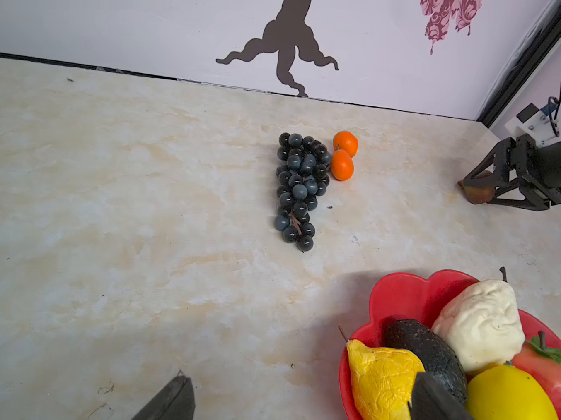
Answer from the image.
Question: Once the photo is flipped left to right, which side of the frame holds the crinkled yellow fruit at (384, 368), left or right?
Answer: Left.

Question: What sign is the avocado's horizontal offset from centre if rightward counts as positive, positive or negative?
Answer: Positive.

